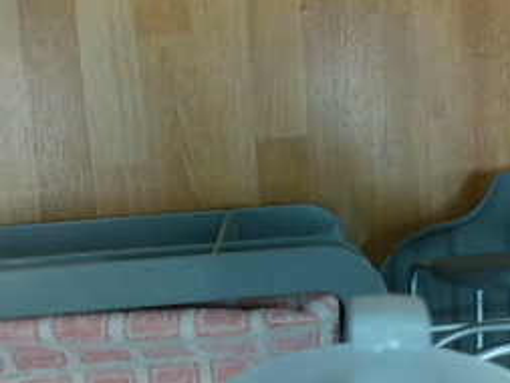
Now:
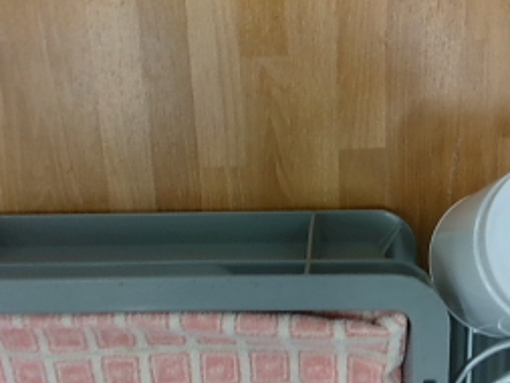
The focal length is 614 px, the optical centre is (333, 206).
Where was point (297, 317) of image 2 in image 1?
[204, 311]
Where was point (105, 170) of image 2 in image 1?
out of view
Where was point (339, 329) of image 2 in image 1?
[257, 320]
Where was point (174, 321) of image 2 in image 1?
[45, 328]
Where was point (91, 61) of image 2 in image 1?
out of view
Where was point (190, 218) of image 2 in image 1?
[82, 226]
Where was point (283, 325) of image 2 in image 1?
[186, 322]
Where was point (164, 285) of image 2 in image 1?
[30, 279]
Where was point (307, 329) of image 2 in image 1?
[217, 324]
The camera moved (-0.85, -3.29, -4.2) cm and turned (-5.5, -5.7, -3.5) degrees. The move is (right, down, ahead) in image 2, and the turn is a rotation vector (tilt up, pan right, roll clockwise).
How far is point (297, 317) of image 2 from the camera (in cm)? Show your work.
In image 1: (204, 311)
Lens distortion: small
With the camera's turn undone = (204, 311) rotated by (5.5, 5.7, 3.5) degrees = (264, 244)
Shift in y = 244 − 317 = -73 px
Pixels from centre = 244 − 206 = 38 px
Depth = (focal length × move down − pixels from centre × move ahead) ÷ shift = (614 × (-3.29) − 38 × (-4.2)) ÷ (-73) = (-2020.06 − (-159.6)) ÷ (-73) = -1860.46 ÷ (-73) = 25.5 cm
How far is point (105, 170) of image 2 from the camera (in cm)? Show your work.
In image 1: out of view, so can't triangulate
Estimated depth ≈ 35.8 cm
